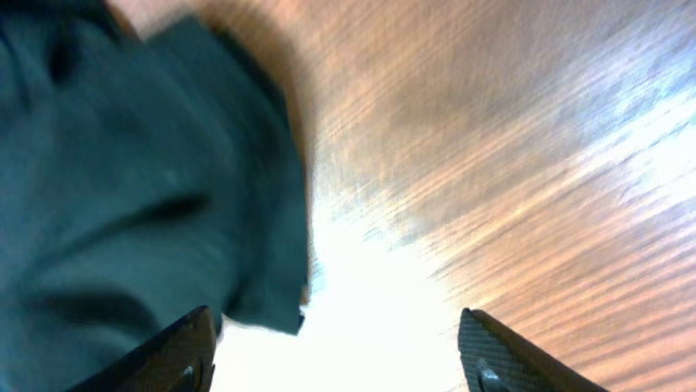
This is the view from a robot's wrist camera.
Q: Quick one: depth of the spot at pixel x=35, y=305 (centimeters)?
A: approx. 21.1 cm
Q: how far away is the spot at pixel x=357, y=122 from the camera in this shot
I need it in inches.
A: approx. 5.8 in
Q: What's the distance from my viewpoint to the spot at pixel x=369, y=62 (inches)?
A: approx. 5.3 in
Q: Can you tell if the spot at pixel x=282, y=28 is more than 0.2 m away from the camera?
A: nope
